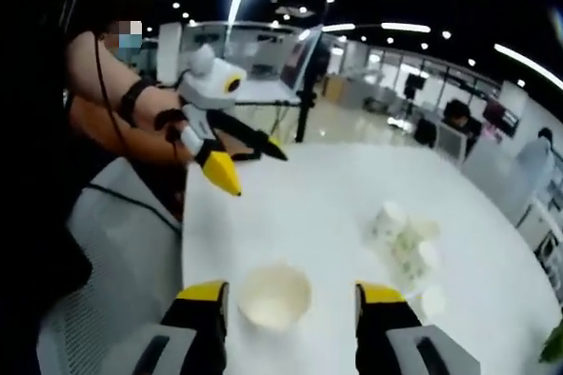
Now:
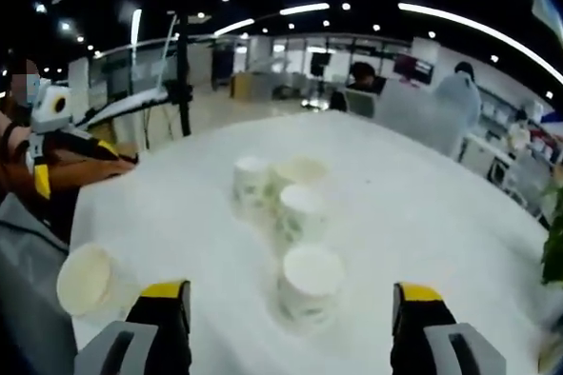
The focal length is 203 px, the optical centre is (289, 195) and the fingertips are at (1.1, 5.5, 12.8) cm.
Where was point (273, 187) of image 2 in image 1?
[404, 234]
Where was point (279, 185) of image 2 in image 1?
[412, 236]
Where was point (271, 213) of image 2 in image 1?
[392, 253]
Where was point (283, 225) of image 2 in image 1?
[410, 269]
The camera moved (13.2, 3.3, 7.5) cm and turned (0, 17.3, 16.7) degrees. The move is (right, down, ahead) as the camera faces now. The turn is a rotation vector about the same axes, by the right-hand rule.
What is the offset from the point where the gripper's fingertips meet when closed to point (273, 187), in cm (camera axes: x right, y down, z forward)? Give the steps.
In image 1: (404, 234)
Lens distortion: too large to triangulate
Depth ≈ 27.0 cm
Right of the camera = (x - centre x) × depth / focal length = (273 - 289) × 27.0 / 203 = -2.1 cm
Down from the camera = (y - centre y) × depth / focal length = (187 - 195) × 27.0 / 203 = -1.1 cm
Offset = (right, down, depth) - fingertips = (-2.1, -1.1, 27.0) - (1.1, 5.5, 12.8) = (-3.2, -6.6, 14.2) cm
Between the fingers? no
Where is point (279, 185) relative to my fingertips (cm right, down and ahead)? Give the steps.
In image 1: (412, 236)
Lens distortion: too large to triangulate
Depth ≈ 25.9 cm
Right of the camera = (x - centre x) × depth / focal length = (279 - 289) × 25.9 / 203 = -1.3 cm
Down from the camera = (y - centre y) × depth / focal length = (185 - 195) × 25.9 / 203 = -1.3 cm
Offset = (right, down, depth) - fingertips = (-1.3, -1.3, 25.9) - (1.1, 5.5, 12.8) = (-2.4, -6.8, 13.1) cm
Between the fingers? no
